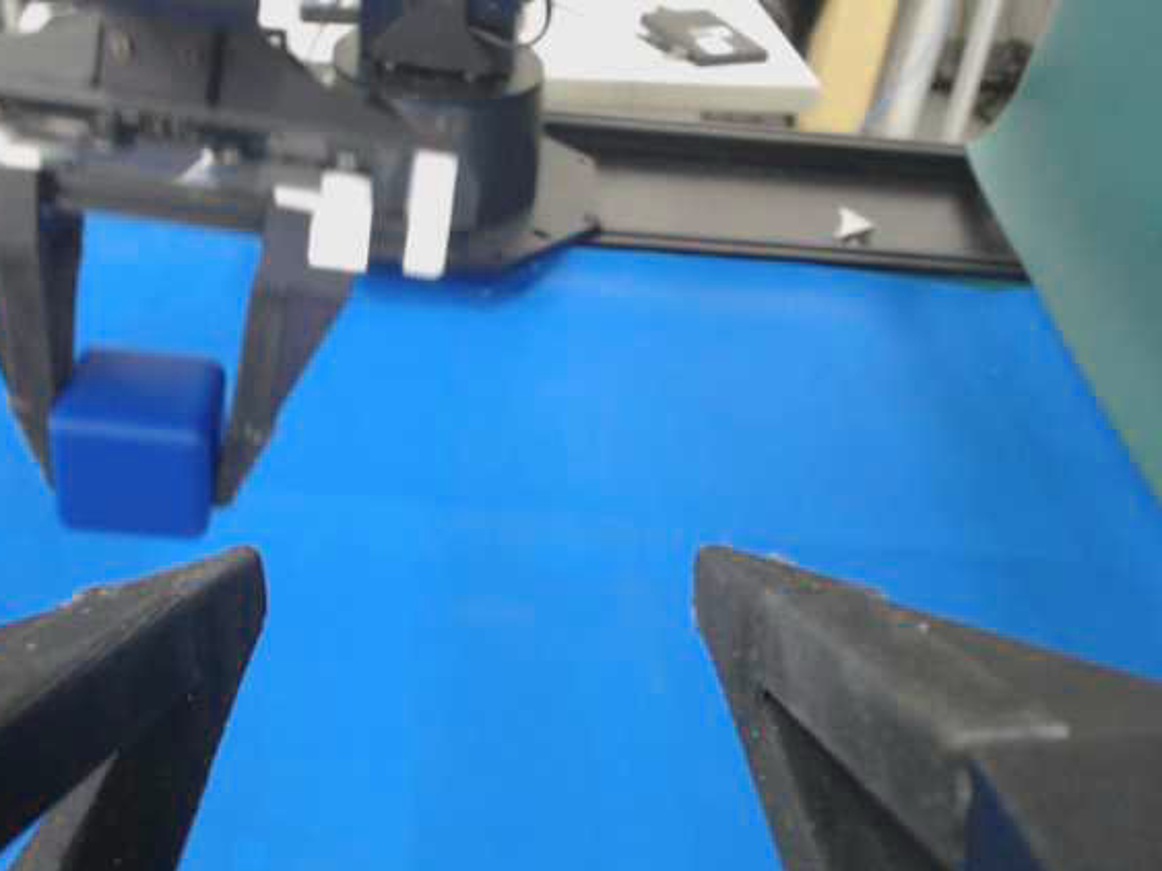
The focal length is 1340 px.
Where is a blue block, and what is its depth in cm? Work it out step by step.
Pixel: (137, 417)
Edge pixels: (51, 434), (215, 450)
Span in the image = sqrt((215 - 51)^2 + (450 - 434)^2) = 165 px
True span: about 3.7 cm
Distance from the camera = focal length * true span / span in the image = 1340 * 3.7 / 165 = 30.0 cm
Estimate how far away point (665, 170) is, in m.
0.875
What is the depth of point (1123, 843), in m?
0.078
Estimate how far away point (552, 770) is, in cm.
48.2
